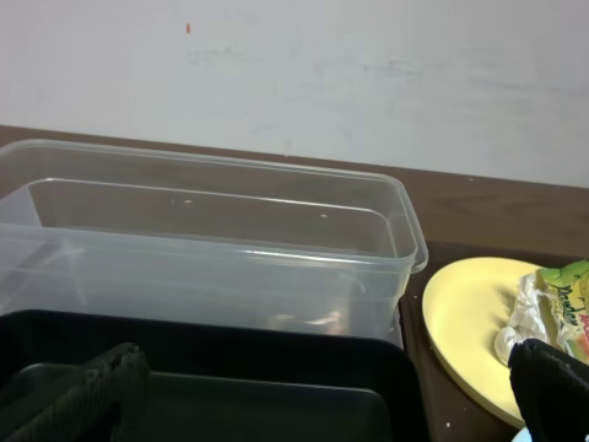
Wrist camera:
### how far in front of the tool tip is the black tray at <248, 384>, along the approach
122 millimeters

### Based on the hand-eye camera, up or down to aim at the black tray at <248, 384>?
Down

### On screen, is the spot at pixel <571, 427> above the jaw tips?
No

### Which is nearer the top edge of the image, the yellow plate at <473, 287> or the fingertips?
The yellow plate at <473, 287>

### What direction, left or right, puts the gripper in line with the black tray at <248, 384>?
Left

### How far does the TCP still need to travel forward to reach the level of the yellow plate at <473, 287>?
237 millimeters

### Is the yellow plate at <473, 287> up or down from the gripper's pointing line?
Down

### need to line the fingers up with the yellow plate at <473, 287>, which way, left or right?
Right

